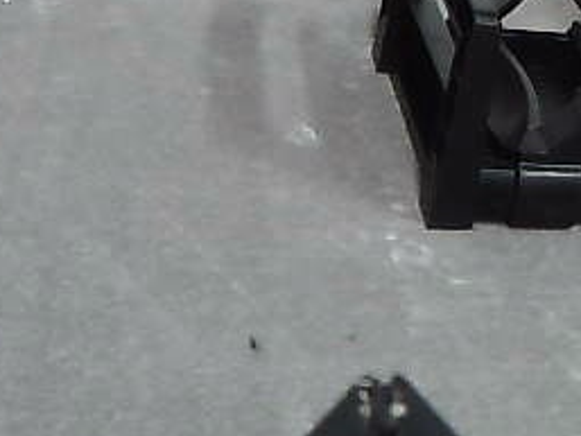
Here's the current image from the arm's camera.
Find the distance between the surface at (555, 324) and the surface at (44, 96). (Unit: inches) 7.8
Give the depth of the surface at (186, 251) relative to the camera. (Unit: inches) 12.6
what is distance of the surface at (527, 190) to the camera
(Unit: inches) 13.4
